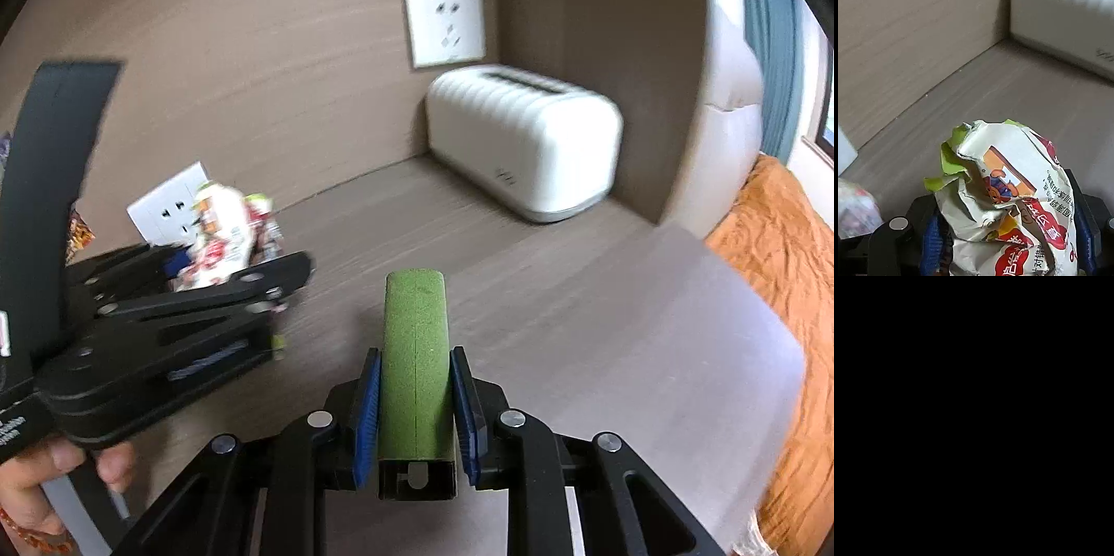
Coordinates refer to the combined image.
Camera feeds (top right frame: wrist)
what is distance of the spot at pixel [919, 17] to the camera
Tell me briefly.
Roughly 190 millimeters from the viewpoint.
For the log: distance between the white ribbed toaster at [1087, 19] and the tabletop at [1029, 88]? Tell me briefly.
About 92 millimeters apart.
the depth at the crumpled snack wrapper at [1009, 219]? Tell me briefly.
Looks like 75 millimeters.
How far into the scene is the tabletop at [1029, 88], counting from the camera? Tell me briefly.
Its depth is about 241 millimeters.
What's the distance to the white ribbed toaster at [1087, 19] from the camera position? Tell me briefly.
The camera is 205 millimeters from the white ribbed toaster at [1087, 19].
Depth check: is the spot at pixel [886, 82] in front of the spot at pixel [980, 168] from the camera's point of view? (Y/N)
N
